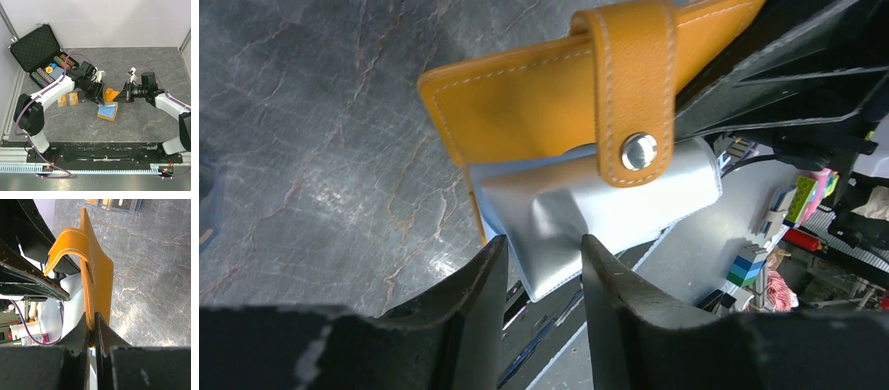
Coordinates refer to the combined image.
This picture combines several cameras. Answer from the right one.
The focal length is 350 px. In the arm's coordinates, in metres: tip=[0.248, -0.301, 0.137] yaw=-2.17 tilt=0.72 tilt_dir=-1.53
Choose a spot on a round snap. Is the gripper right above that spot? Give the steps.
Round snap: at (639, 151)
Spot straight below the gripper: (544, 240)
Error right in the picture ~ -0.003 m
Error up in the picture ~ 0.054 m
Picture right, in the arm's axes = (cos(yaw), sin(yaw)) = (cos(-2.17), sin(-2.17)) = (-0.564, -0.826)
Picture up, in the arm's axes = (-sin(yaw), cos(yaw)) = (0.826, -0.564)
Move = error right * picture right + error up * picture up = -0.003 * (-0.564, -0.826) + 0.054 * (0.826, -0.564) = (0.046, -0.028) m
Goal = tip + move = (0.248, -0.301) + (0.046, -0.028) = (0.294, -0.329) m
Distance to move = sqrt(0.046**2 + (-0.028)**2) = 0.054 m
Lined up (within 0.02 m)? 0.054 >= 0.02, so no
